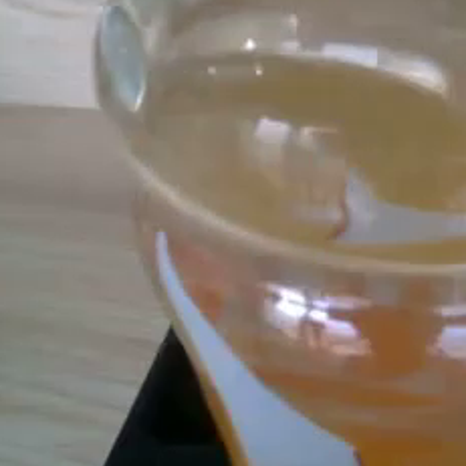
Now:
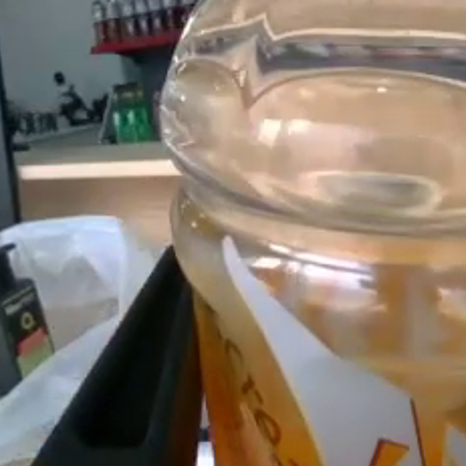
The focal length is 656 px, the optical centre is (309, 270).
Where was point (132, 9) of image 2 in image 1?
out of view
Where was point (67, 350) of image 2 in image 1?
out of view
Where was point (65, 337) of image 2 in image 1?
out of view
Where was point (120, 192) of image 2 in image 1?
out of view
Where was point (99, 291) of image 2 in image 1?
out of view
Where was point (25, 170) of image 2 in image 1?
out of view
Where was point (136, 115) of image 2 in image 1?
out of view
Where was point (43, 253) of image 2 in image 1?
out of view
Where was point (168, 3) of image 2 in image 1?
out of view
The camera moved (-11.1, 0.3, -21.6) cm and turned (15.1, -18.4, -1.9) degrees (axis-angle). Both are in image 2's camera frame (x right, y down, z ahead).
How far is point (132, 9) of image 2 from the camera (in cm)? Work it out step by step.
Same point in image 1: out of view, so can't triangulate
Depth by eye ~ 228.2 cm
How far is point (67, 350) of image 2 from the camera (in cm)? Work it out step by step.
Same point in image 1: out of view, so can't triangulate
Depth by eye ~ 52.2 cm
